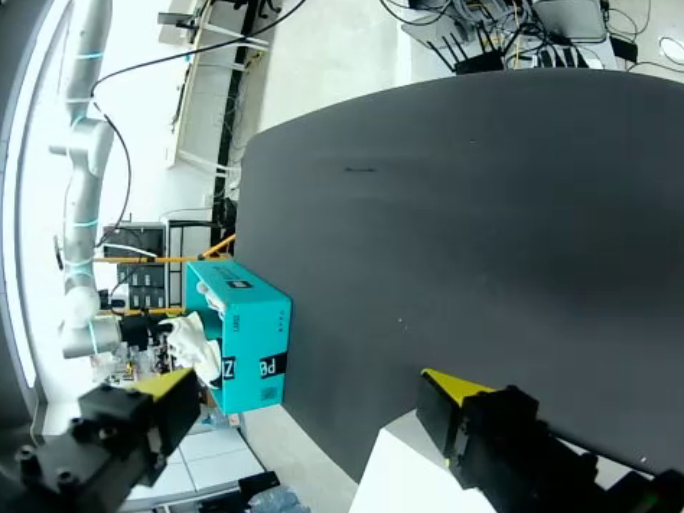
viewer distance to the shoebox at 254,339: 0.610 meters
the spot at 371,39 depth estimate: 1.493 meters
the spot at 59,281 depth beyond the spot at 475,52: 1.295 meters
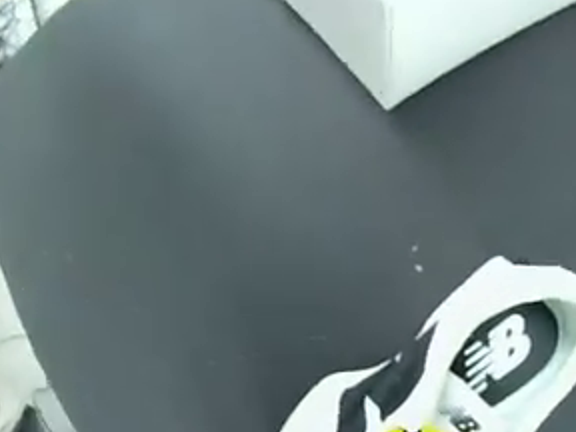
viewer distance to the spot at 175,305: 0.336 meters
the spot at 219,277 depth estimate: 0.332 meters
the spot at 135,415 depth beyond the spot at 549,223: 0.045 meters
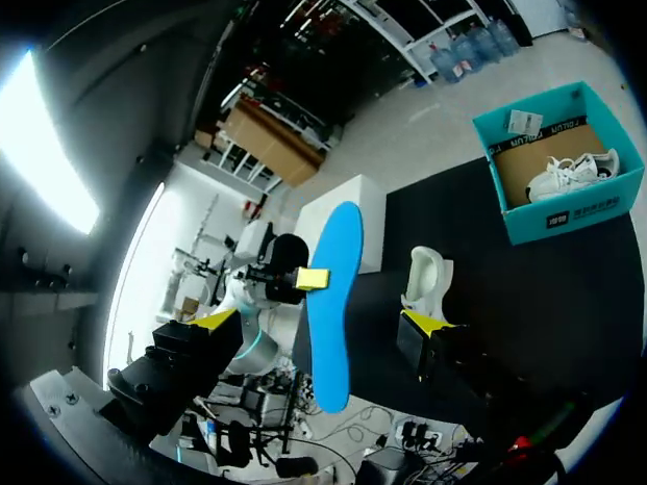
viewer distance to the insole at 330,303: 0.238 meters
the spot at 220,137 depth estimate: 3.950 meters
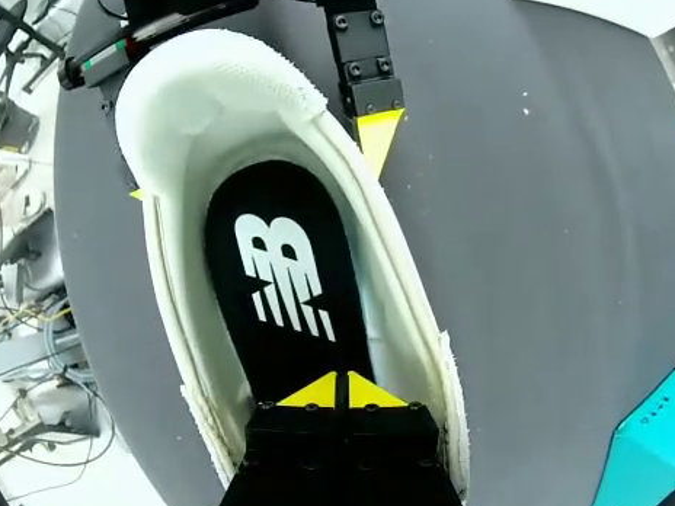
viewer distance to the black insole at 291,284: 0.122 meters
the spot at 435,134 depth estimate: 0.163 meters
